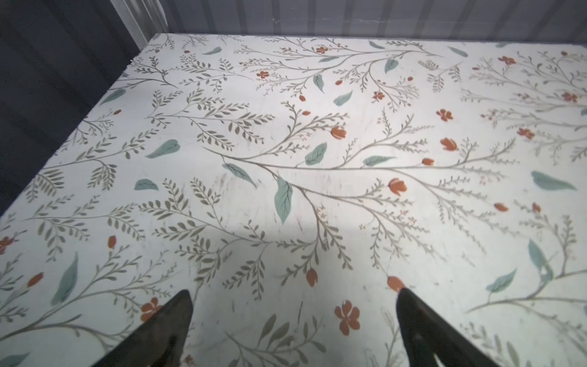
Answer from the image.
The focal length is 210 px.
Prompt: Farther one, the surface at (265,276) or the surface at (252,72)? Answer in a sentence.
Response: The surface at (252,72) lies farther out.

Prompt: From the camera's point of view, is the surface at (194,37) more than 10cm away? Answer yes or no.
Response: yes

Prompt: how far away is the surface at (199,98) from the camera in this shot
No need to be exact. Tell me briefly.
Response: Close to 24cm.

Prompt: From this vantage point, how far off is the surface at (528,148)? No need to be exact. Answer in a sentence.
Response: That's 19cm.

